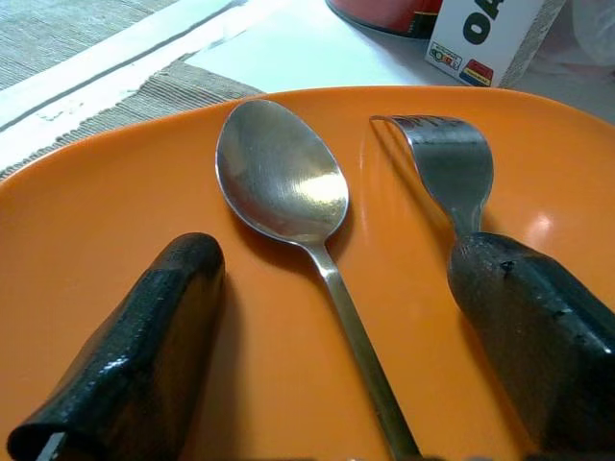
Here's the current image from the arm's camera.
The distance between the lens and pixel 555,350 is 64 mm.
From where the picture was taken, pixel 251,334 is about 93 mm away.
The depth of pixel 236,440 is 78 mm.
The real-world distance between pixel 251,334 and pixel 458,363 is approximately 51 mm.
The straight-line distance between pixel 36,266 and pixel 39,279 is 4 mm.
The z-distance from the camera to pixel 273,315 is 96 mm.
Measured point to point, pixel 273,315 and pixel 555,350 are 59 mm apart.
